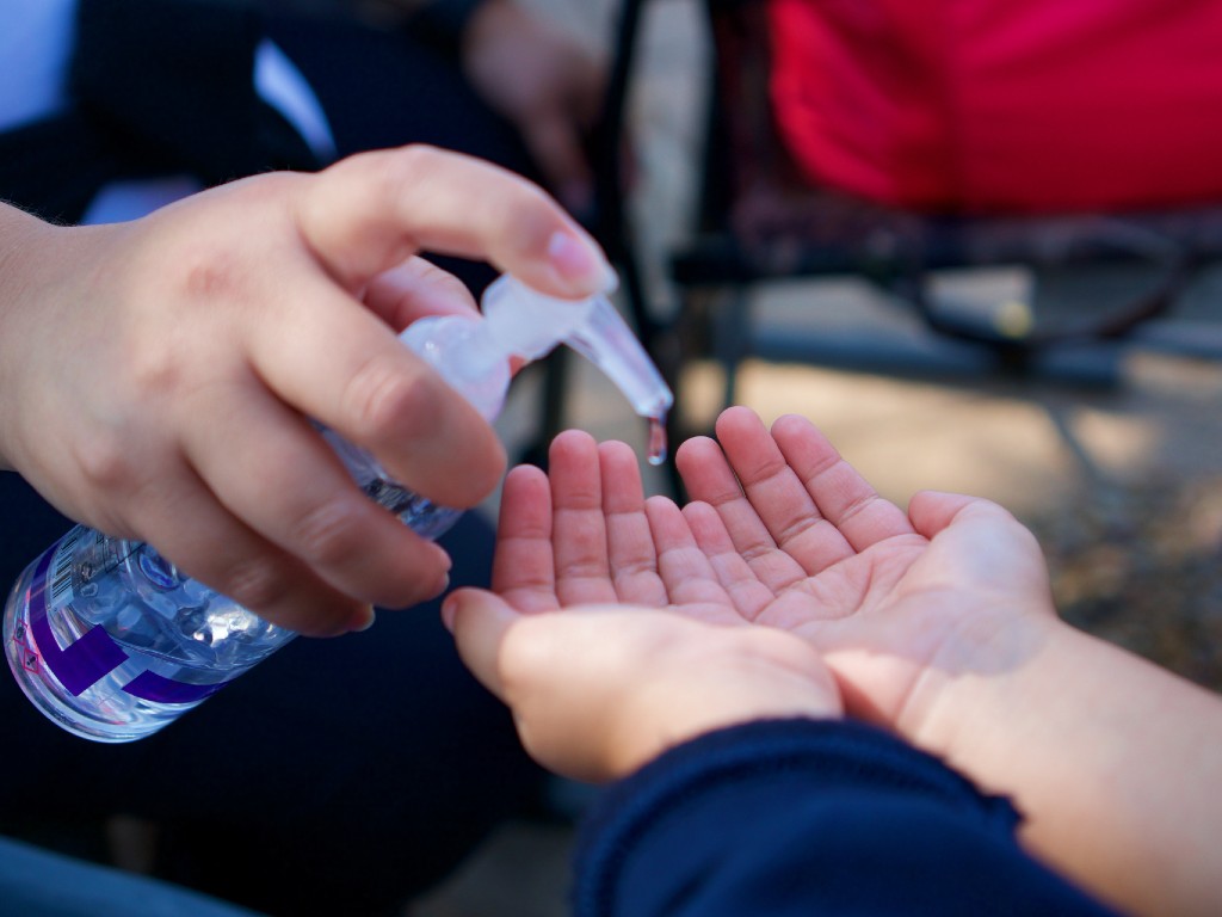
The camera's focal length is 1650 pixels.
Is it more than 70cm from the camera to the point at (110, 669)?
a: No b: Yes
a
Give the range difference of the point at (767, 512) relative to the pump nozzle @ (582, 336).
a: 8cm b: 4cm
a
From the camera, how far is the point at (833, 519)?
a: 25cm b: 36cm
b
